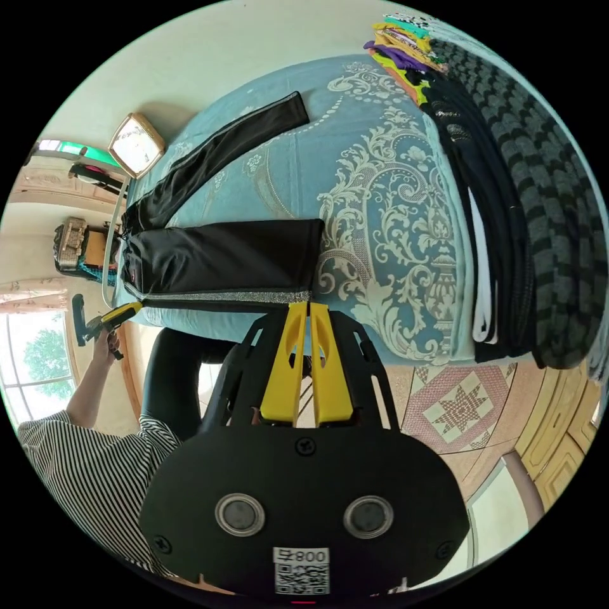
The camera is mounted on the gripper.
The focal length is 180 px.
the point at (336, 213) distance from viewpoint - 31.9 cm
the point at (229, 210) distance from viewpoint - 41.9 cm
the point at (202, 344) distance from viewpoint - 62.9 cm
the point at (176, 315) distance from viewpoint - 48.3 cm
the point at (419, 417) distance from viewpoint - 84.9 cm
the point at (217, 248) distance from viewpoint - 39.2 cm
